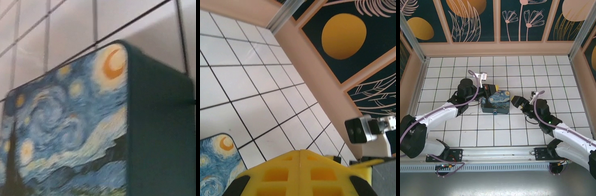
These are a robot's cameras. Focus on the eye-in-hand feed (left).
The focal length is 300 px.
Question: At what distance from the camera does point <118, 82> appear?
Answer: Roughly 7.5 in from the viewpoint.

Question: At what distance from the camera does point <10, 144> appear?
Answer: Roughly 10.8 in from the viewpoint.

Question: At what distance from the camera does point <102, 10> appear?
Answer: Roughly 13.7 in from the viewpoint.

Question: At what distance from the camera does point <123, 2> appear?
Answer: Roughly 12.7 in from the viewpoint.

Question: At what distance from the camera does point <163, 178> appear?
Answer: Roughly 7.4 in from the viewpoint.

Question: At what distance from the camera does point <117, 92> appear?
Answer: Roughly 7.4 in from the viewpoint.

